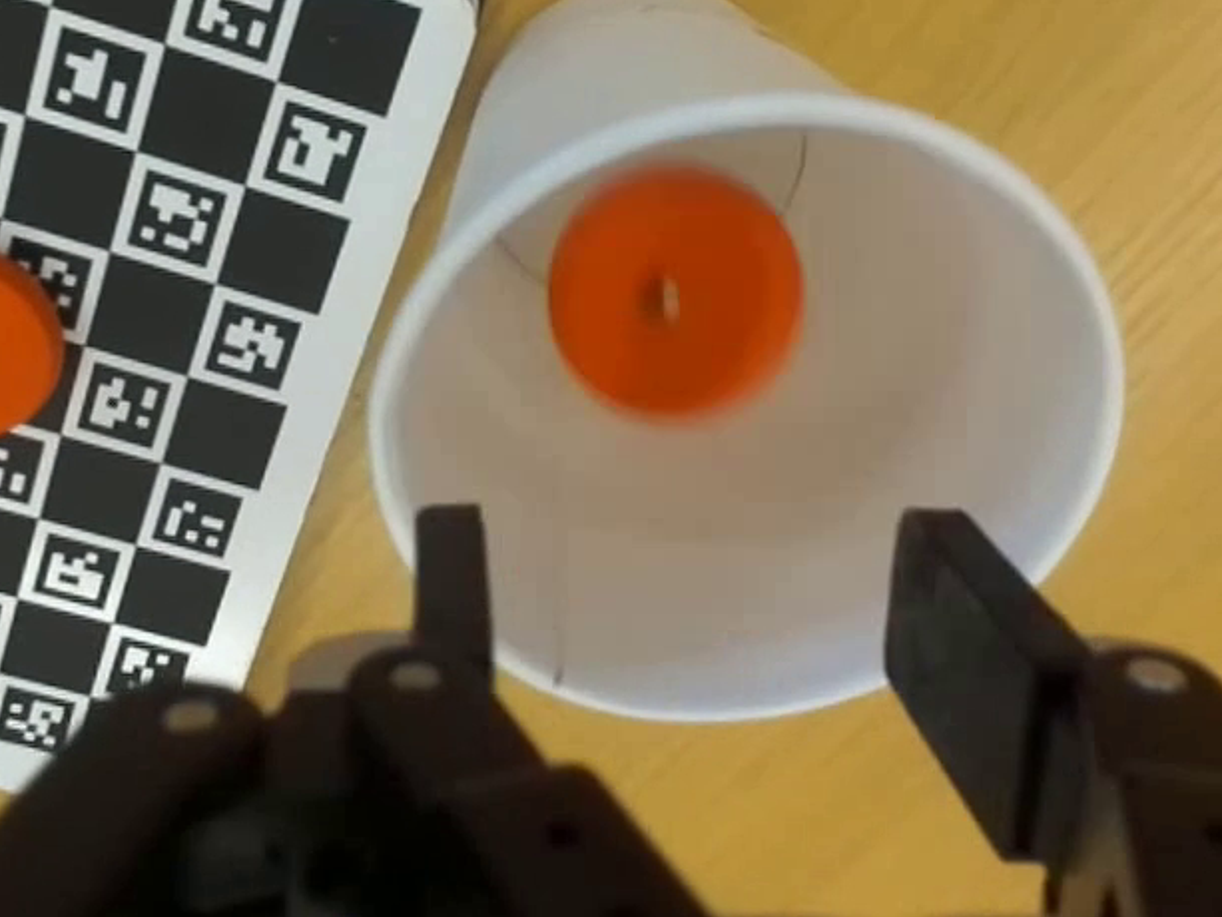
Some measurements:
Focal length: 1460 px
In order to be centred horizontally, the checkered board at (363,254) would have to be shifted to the right.
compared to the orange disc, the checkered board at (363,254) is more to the left in this shot.
